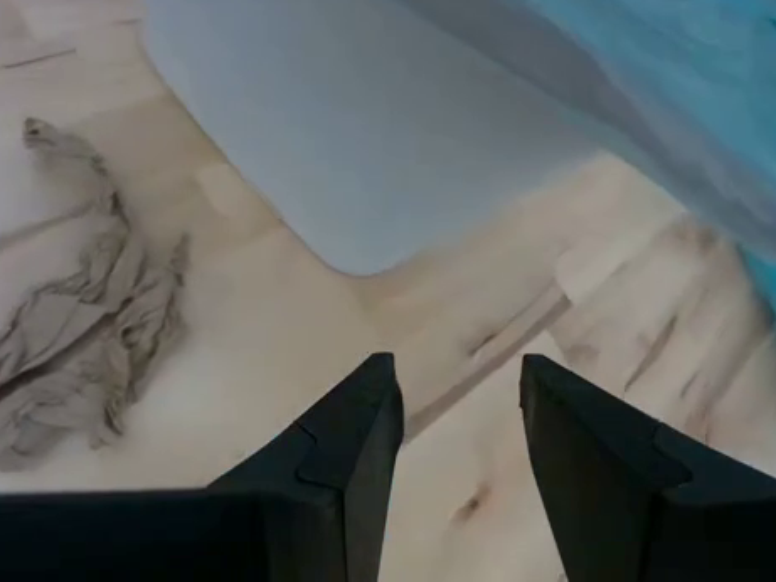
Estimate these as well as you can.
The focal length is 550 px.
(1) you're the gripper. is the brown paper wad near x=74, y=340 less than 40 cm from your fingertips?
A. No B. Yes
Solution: B. Yes
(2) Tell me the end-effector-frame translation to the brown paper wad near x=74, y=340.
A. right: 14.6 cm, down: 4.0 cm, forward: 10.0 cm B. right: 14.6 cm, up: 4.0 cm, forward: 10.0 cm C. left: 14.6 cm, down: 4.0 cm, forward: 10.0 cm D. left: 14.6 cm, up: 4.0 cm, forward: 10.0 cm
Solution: C. left: 14.6 cm, down: 4.0 cm, forward: 10.0 cm
